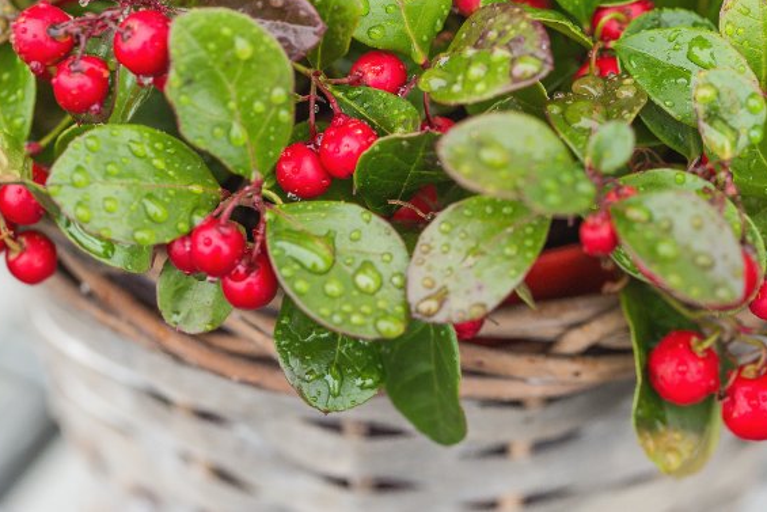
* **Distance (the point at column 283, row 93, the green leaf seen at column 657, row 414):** 3.3 inches
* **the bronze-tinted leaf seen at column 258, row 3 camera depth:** 9.8 inches
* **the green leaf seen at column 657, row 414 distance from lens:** 11.0 inches
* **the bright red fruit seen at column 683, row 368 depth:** 10.5 inches
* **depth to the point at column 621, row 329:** 11.0 inches
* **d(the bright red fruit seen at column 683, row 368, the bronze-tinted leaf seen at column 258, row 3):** 3.3 inches
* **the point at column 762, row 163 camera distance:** 10.3 inches
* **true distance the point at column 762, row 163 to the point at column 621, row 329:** 1.4 inches
